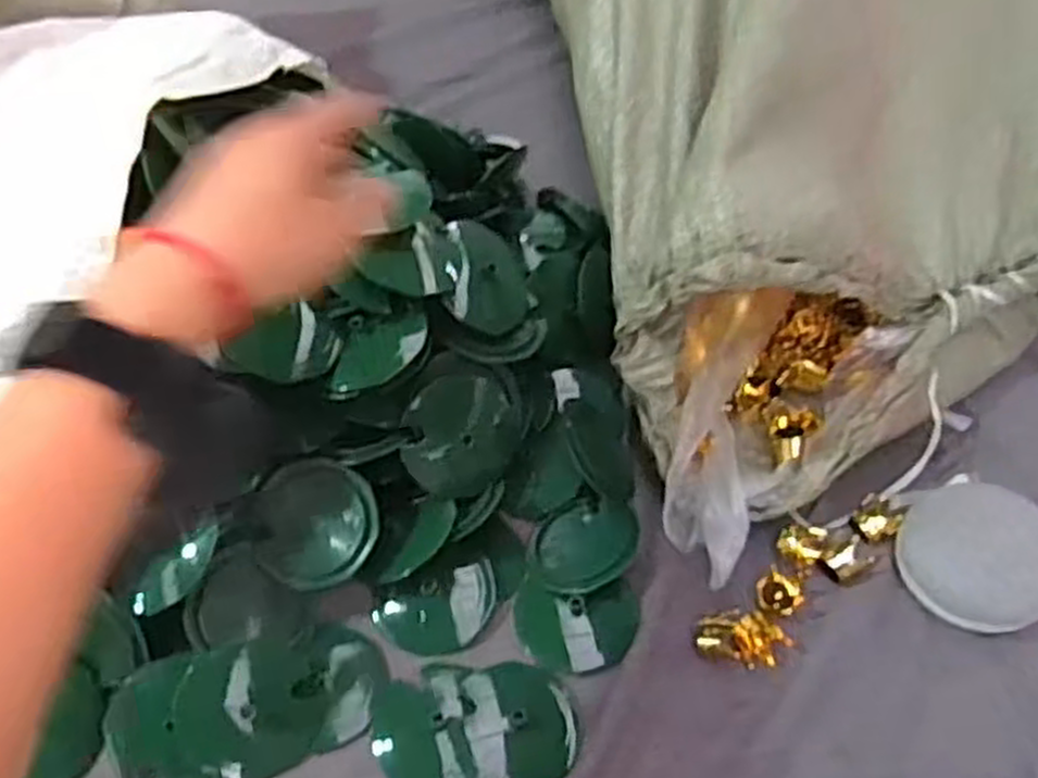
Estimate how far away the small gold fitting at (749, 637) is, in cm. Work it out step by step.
Endpoints: (696, 626), (789, 649)
Real size ≈ 5.7 cm
Apparent size = √((789 - 696)² + (649 - 626)²) = 96 px
Focal length ≈ 870 px
Distance from the camera = focal length · real size / apparent size = 870 · 5.7 / 96 = 51.7 cm
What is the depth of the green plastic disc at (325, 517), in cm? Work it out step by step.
Endpoints: (316, 458), (316, 592)
Real size ≈ 8.1 cm
Apparent size = 592 - 458 = 134 px
Distance from the camera = focal length · real size / apparent size = 870 · 8.1 / 134 = 52.6 cm
